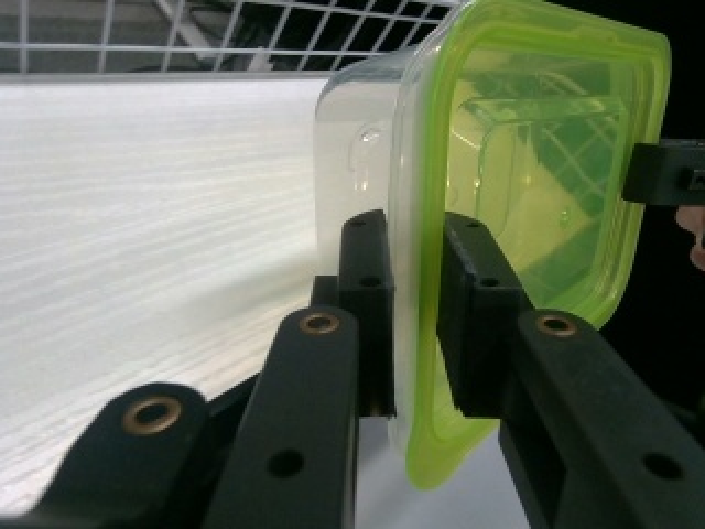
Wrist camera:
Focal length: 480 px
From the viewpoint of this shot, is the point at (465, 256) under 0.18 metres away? yes
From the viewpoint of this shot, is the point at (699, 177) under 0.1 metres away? no
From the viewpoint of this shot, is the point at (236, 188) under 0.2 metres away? no
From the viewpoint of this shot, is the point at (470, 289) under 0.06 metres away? no
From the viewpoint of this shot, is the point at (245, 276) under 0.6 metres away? yes
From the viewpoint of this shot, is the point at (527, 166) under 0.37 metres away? yes
